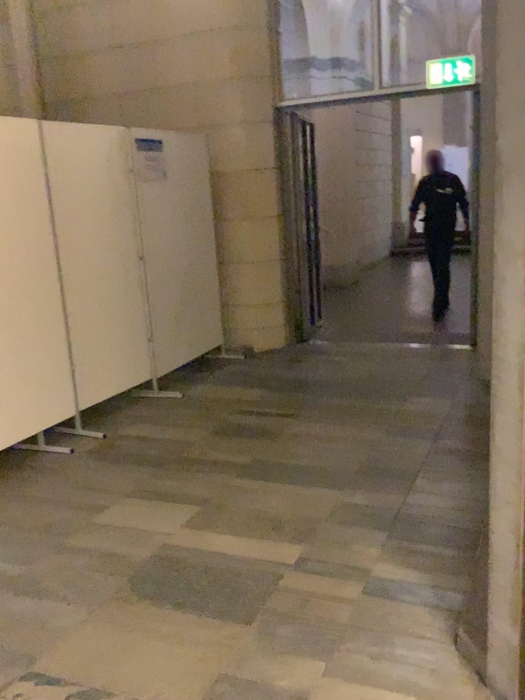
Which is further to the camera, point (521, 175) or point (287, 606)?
point (287, 606)

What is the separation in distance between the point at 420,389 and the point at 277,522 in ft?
6.95

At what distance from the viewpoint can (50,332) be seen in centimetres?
431

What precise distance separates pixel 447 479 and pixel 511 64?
7.47 feet

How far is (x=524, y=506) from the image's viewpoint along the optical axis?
70.2 inches

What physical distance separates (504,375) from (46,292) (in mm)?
3174

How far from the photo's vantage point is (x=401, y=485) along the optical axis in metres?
3.42

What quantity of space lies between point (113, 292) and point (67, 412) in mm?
962

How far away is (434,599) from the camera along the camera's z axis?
8.14 feet

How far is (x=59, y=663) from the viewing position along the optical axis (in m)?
2.25

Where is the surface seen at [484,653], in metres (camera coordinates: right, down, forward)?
(0.64, 0.87, 2.01)

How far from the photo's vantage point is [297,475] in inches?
143

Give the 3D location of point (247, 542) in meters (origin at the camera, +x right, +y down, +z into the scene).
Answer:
(-0.06, 0.82, 2.97)

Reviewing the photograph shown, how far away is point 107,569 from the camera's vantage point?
9.20 ft

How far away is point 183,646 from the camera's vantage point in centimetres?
230

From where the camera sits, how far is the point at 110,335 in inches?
194

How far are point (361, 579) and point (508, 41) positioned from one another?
6.17ft

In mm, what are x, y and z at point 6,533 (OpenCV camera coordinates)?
(-1161, 829, 3158)

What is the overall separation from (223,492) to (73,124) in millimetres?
2616
